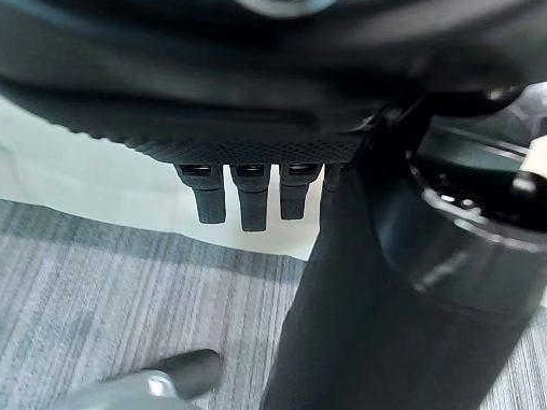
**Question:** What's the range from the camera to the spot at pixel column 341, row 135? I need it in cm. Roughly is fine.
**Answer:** around 8 cm

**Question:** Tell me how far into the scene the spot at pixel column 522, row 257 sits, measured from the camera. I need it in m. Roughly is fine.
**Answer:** around 0.06 m

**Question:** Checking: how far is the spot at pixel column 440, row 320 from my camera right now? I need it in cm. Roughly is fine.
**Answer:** around 7 cm

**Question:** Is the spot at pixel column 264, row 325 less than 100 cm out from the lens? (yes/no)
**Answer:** yes

